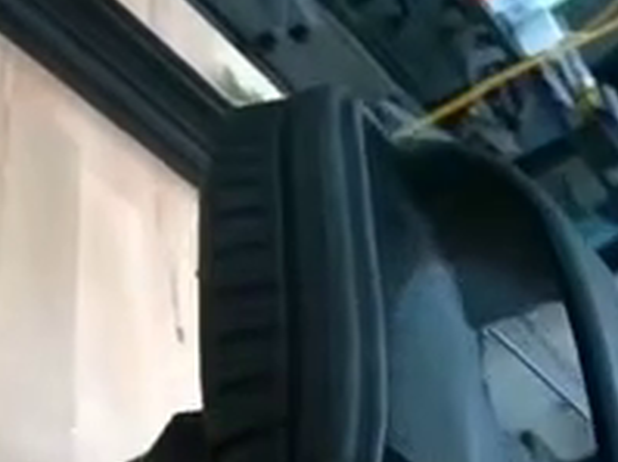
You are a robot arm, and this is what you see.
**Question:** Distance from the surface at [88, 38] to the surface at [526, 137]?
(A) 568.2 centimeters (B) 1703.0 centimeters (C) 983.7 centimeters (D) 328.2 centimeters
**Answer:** D

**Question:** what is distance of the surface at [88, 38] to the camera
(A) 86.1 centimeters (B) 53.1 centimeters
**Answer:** B

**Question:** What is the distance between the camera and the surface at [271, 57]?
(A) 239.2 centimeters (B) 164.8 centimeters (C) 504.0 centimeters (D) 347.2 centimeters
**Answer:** D

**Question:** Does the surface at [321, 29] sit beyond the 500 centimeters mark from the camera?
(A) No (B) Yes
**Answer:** A

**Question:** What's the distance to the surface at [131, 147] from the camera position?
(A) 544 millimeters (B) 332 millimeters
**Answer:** A

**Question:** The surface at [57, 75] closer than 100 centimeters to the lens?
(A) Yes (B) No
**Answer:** A

